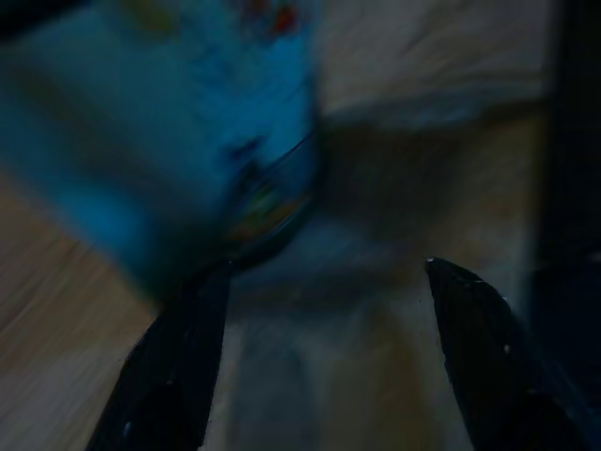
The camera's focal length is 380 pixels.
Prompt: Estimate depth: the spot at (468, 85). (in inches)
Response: Looks like 7.7 inches.

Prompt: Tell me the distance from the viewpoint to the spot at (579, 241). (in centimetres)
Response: That's 12.6 centimetres.

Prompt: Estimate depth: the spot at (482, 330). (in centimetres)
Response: I'd say 7.6 centimetres.

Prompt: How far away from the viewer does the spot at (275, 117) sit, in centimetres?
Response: About 10.9 centimetres.

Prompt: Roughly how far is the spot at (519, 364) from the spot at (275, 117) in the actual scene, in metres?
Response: My estimate is 0.084 metres.

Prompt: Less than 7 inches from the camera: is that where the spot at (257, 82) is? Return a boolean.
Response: True

